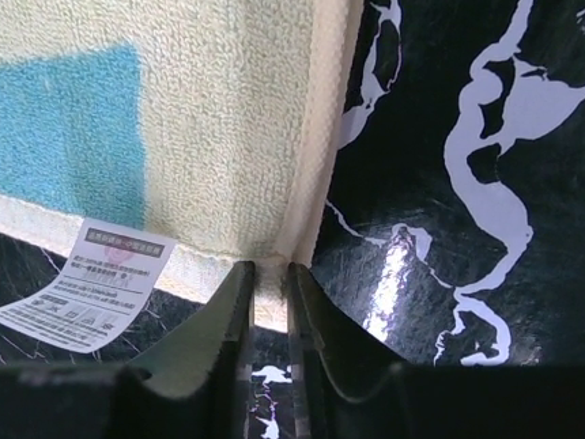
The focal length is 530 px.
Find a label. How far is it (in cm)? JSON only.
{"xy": [105, 282], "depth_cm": 16.7}
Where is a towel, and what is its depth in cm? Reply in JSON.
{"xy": [70, 48], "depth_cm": 12.8}
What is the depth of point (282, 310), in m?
0.154
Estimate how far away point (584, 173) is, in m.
0.111
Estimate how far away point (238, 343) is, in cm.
9.3
